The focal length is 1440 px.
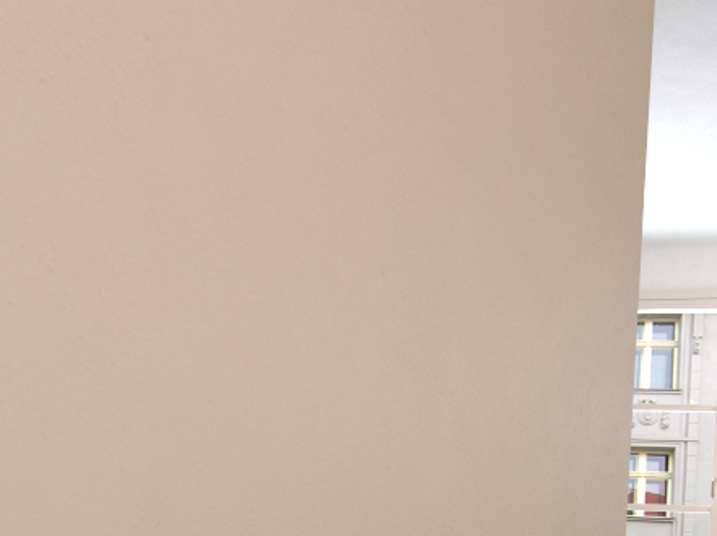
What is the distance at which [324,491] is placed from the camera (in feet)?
2.58

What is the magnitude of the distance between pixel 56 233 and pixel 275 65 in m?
0.20

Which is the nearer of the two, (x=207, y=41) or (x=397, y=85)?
(x=207, y=41)

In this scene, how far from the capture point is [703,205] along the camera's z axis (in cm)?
690

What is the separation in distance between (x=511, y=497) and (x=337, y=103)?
35 cm

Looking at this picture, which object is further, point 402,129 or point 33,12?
point 402,129

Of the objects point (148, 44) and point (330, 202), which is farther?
point (330, 202)

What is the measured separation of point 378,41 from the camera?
86 centimetres

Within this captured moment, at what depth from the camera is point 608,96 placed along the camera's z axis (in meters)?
1.24

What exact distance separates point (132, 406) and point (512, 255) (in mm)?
457

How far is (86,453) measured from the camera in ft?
2.00

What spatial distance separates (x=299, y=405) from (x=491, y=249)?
0.28 metres

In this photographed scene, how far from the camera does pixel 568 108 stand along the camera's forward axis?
1152mm

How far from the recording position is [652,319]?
63946mm

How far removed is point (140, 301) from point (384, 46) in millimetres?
284

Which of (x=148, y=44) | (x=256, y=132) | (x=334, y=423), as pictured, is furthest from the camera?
(x=334, y=423)

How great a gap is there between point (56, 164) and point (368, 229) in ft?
0.88

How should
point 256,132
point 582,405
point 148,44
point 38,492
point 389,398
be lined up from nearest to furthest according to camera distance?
point 38,492 < point 148,44 < point 256,132 < point 389,398 < point 582,405

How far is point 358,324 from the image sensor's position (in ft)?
2.72

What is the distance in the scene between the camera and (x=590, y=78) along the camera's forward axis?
1.20 meters

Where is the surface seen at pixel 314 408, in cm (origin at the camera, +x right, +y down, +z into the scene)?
(-2, 8, 78)

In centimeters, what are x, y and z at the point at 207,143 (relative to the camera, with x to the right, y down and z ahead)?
(-7, -6, 70)

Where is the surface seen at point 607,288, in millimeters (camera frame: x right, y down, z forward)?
(212, 16, 1232)
